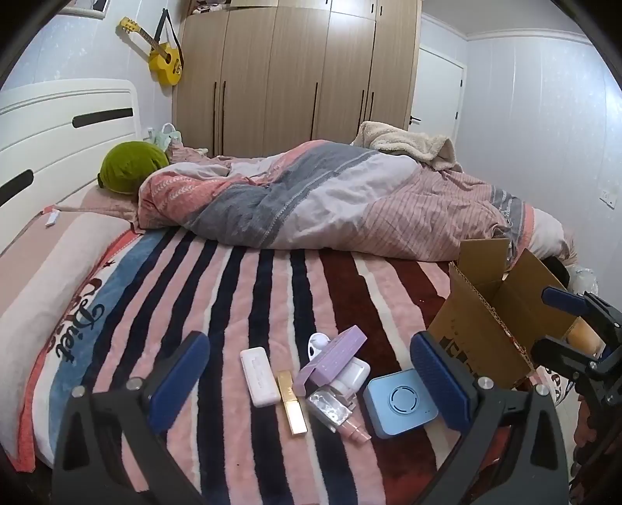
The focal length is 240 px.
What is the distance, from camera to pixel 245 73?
144.0 cm

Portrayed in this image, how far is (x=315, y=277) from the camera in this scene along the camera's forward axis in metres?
0.452

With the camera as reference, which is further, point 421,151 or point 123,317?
point 421,151

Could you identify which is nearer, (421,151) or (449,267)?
(449,267)

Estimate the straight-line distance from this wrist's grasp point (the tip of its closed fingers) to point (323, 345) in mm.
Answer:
203

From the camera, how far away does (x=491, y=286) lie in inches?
11.83

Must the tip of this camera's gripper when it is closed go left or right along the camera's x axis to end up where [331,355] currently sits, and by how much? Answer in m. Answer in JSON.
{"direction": "right", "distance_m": 0.025}

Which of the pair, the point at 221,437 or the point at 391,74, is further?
the point at 391,74

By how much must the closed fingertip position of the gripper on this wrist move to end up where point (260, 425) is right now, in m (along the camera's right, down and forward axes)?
(-0.058, 0.154, 0.095)

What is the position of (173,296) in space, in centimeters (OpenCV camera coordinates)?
(-24.2, 6.0, 37.2)

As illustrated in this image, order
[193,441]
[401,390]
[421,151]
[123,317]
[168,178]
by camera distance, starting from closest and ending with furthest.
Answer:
[193,441], [401,390], [123,317], [168,178], [421,151]

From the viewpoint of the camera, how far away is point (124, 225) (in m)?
0.495

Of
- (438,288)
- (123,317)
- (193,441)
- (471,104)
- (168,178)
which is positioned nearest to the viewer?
(193,441)

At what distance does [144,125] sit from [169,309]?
1.599 m

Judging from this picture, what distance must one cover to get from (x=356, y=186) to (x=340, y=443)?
0.542 meters

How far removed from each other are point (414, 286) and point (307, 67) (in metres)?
1.960

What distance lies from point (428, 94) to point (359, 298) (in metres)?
2.932

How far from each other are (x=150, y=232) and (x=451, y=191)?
39.53 inches

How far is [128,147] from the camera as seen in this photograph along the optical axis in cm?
50.2

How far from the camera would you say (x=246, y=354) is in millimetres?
292

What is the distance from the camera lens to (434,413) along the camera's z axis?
0.218 meters

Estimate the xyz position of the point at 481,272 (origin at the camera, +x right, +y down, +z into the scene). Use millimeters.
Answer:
(247, 13, 280)

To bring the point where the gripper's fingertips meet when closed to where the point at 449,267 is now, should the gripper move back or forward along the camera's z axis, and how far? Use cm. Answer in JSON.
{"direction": "forward", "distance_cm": 10.3}

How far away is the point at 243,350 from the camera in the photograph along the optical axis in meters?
0.311

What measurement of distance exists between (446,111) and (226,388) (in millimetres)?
3315

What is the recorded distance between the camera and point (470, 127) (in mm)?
2027

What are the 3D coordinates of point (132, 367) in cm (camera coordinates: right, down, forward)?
(-25.3, 14.8, 24.5)
